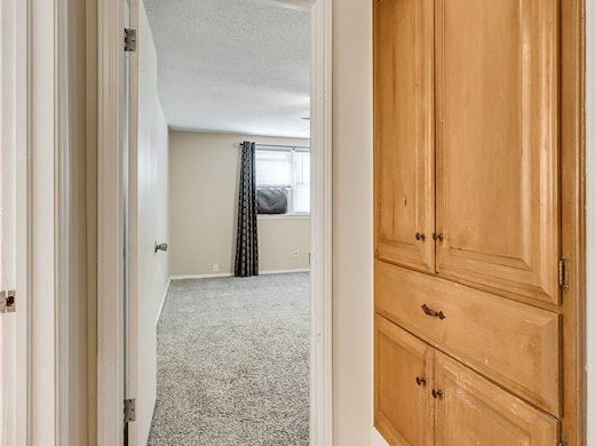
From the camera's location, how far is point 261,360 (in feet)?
9.49

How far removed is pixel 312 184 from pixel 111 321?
3.22ft

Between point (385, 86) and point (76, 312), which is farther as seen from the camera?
point (385, 86)

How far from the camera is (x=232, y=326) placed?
372 centimetres

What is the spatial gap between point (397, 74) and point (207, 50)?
1.98 m

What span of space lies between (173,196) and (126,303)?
474cm

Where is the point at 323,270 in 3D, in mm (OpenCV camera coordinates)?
(121, 214, 1625)

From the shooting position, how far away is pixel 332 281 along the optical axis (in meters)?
1.65

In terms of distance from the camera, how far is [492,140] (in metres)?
0.95

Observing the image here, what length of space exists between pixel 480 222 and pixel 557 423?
51 centimetres

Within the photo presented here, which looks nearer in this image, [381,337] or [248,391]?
[381,337]

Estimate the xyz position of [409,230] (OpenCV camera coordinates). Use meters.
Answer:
(0.44, 0.03, 1.37)

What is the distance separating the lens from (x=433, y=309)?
4.07 ft

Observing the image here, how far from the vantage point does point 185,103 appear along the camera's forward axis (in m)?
4.39

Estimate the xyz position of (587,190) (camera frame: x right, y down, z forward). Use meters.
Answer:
(0.62, -0.07, 0.73)

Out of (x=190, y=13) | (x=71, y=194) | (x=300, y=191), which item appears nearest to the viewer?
(x=71, y=194)

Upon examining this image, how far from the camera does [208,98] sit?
13.7 ft

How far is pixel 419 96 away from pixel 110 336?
57.8 inches

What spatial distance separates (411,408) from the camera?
1382 millimetres

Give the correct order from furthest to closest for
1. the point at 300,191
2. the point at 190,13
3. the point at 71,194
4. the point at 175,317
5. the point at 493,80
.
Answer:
the point at 300,191
the point at 175,317
the point at 190,13
the point at 71,194
the point at 493,80

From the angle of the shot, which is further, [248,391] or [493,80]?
[248,391]

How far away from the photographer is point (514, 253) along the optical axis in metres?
0.89

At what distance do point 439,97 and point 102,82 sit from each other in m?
1.24
